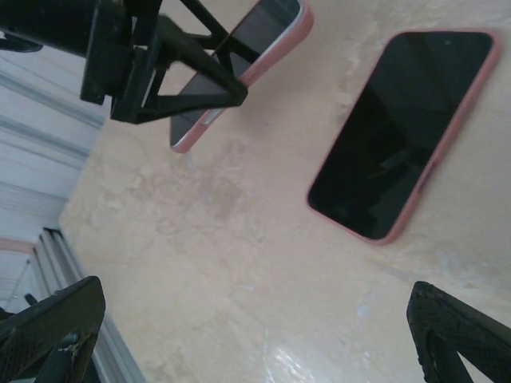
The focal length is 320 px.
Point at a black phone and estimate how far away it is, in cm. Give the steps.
Location: (412, 105)
Edges: (346, 227), (453, 30)
Apparent size = √((453 − 346)² + (227 − 30)²) = 224 px
Actual size ≈ 14.7 cm
Depth = focal length × actual size / apparent size = 320 × 14.7 / 224 = 21.0 cm
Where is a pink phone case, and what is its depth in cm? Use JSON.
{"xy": [304, 21], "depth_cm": 19.5}
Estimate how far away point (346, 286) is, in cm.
21.0
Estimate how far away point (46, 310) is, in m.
0.070
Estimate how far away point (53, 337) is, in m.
0.073
